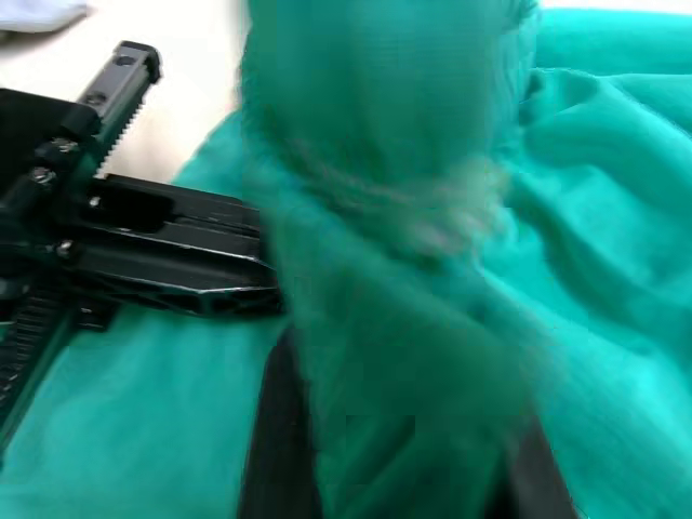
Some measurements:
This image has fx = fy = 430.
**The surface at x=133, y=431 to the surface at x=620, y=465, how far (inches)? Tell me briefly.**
From the surface at x=133, y=431 to the surface at x=620, y=465 it is 4.0in.

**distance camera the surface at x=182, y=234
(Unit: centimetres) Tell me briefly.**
Looking through the camera, the surface at x=182, y=234 is about 10.6cm away.

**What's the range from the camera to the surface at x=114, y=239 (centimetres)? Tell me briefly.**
From where the picture was taken, the surface at x=114, y=239 is about 10.5cm away.

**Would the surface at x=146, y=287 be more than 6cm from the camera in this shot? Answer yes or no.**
Yes.

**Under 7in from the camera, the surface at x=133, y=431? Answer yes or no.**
Yes.

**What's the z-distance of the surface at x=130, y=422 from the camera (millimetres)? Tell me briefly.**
The surface at x=130, y=422 sits 98mm from the camera.

